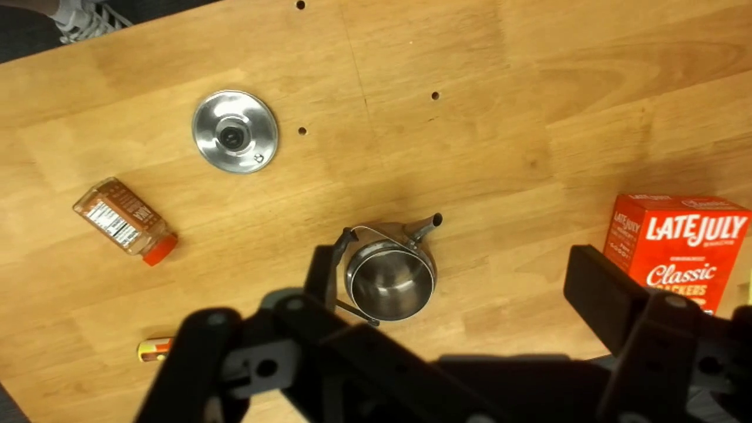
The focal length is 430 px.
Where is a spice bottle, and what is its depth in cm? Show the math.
Pixel: (124, 220)
Endpoints: (111, 241), (143, 201)
Apparent size = √((143 - 111)² + (241 - 201)²) = 51 px
Real size ≈ 5.6 cm
Distance from the camera = focal length × real size / apparent size = 430 × 5.6 / 51 = 47.2 cm
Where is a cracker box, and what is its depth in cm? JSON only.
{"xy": [675, 252], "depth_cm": 52.6}
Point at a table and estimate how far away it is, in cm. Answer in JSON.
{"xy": [499, 153], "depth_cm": 52.7}
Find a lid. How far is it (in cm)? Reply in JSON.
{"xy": [235, 132], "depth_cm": 47.1}
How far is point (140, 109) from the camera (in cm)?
48.3
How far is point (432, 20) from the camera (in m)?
0.466
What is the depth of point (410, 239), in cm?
50.1
